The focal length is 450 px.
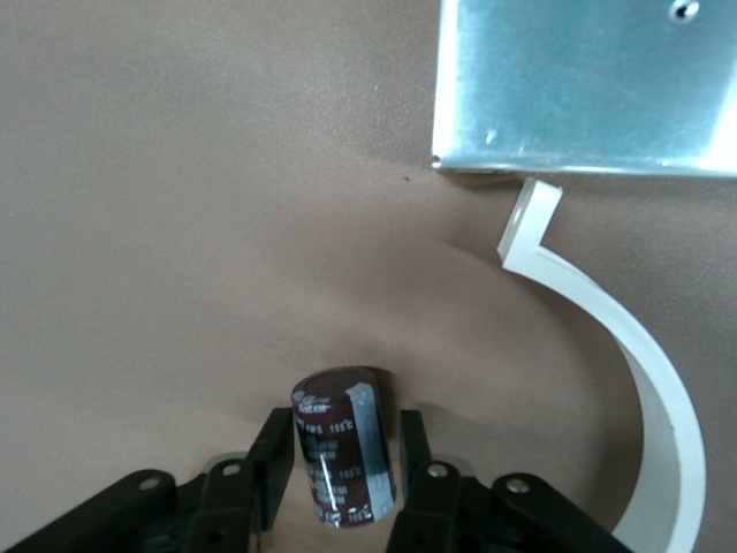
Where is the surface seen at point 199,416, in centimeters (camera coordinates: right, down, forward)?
(-6.9, 5.4, 17.9)

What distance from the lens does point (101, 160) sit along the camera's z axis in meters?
0.163

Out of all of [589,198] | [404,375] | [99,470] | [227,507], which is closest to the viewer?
[227,507]

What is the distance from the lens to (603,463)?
157mm

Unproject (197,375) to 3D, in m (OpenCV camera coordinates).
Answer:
(-0.069, 0.037, 0.175)

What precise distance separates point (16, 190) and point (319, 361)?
134 mm

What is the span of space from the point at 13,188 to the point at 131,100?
0.203 feet

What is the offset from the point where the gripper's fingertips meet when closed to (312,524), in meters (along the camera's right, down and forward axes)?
(-0.014, 0.038, 0.018)

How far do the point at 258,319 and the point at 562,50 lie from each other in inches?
4.99

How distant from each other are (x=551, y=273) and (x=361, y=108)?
0.258 ft

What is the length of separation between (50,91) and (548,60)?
0.168 metres

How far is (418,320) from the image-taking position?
15.7cm

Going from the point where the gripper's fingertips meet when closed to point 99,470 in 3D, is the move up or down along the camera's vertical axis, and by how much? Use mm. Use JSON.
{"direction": "down", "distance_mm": 20}

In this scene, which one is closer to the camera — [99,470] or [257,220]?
[257,220]

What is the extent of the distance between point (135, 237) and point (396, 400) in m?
0.115

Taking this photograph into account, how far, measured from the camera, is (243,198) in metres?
0.157

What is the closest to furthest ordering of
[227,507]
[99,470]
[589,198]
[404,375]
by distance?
[227,507]
[589,198]
[404,375]
[99,470]

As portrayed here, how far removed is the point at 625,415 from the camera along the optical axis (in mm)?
152

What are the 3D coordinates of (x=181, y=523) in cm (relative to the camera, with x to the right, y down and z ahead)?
(-4.5, 5.7, 10.5)

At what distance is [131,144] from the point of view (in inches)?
6.27

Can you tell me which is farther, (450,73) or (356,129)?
(356,129)

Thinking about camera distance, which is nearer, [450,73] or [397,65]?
[450,73]

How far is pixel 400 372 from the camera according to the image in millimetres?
162

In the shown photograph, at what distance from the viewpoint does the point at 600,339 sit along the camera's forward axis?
149 mm

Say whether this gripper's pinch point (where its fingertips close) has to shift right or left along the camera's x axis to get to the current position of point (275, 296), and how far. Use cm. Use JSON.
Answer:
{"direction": "left", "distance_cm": 2.5}

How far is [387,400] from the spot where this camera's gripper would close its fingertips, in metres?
0.024

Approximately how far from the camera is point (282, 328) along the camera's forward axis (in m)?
0.165
